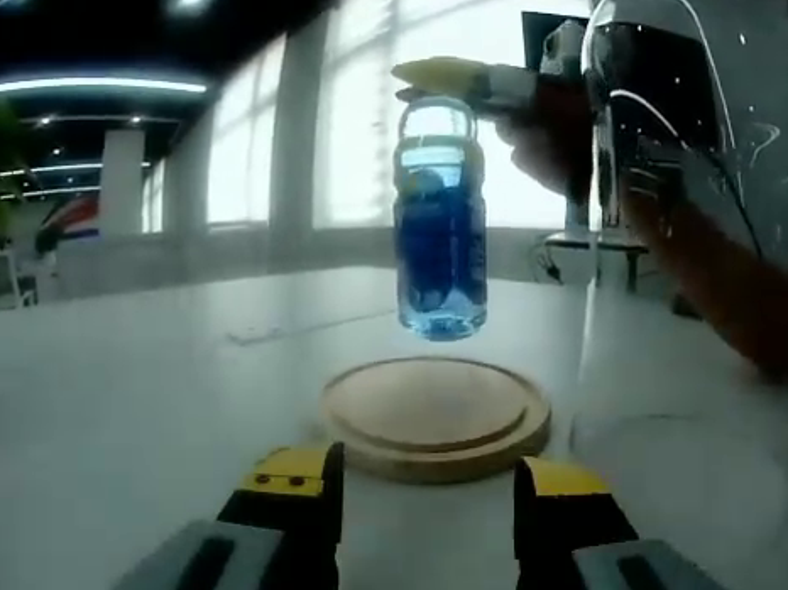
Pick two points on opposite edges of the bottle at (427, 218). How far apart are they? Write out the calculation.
True size ≈ 6.2 cm
Opposite edges: (394, 219), (483, 217)
Apparent size = sqrt((483 - 394)^2 + (219 - 217)^2) = 89 px
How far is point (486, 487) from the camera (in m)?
0.171
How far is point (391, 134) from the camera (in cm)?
169.7
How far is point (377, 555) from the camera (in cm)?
12.1
